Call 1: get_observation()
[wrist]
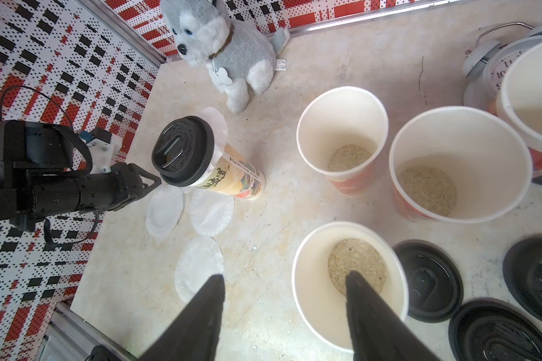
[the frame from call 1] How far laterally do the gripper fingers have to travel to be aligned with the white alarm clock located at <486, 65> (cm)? 27.5 cm to the right
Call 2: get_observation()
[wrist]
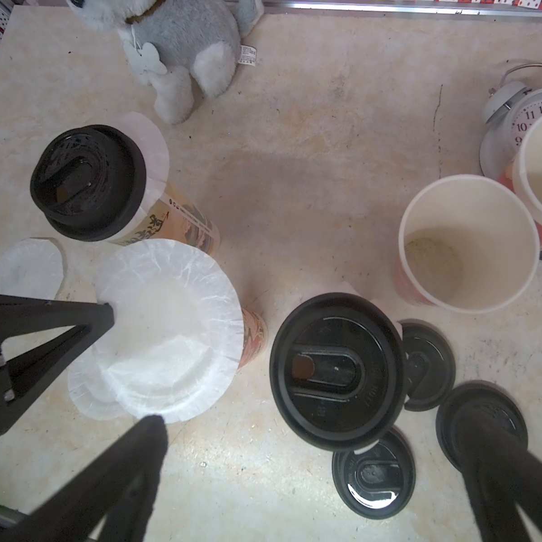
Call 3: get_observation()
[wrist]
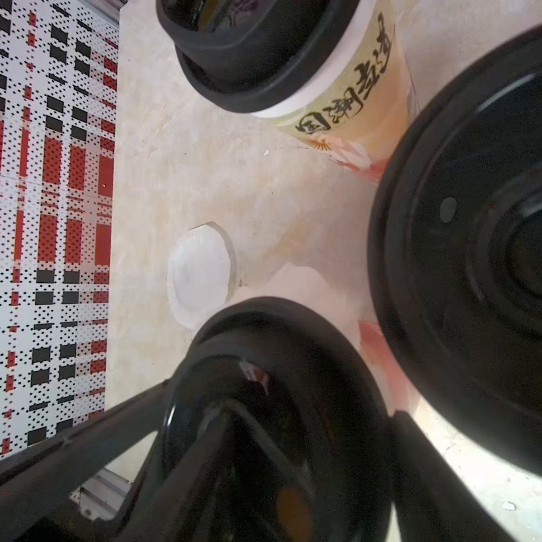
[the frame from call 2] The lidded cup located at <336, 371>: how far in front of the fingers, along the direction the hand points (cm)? 7.6 cm
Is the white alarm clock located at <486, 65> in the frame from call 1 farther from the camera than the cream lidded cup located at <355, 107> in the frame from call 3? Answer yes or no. yes
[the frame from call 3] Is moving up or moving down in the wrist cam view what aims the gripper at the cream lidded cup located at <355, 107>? up
